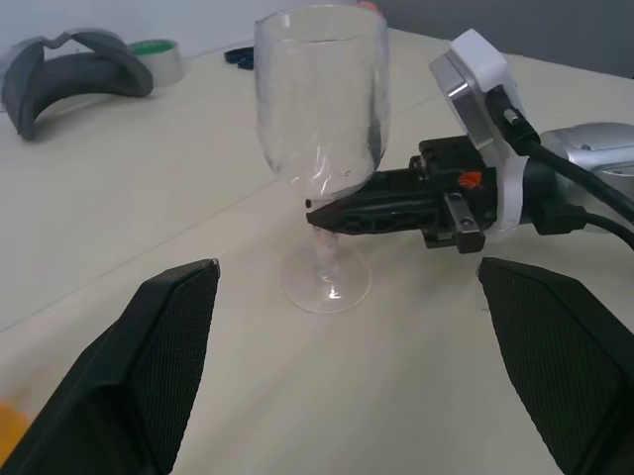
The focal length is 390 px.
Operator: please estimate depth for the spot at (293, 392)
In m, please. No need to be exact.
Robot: 0.22 meters.
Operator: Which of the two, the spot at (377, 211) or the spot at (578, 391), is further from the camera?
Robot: The spot at (377, 211).
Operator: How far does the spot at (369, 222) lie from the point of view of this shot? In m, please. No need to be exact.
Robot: 0.24 meters.
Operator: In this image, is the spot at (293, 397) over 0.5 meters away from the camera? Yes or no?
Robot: No.
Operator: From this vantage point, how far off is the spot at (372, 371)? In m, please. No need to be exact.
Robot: 0.23 meters.
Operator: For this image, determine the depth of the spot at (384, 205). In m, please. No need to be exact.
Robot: 0.23 meters.
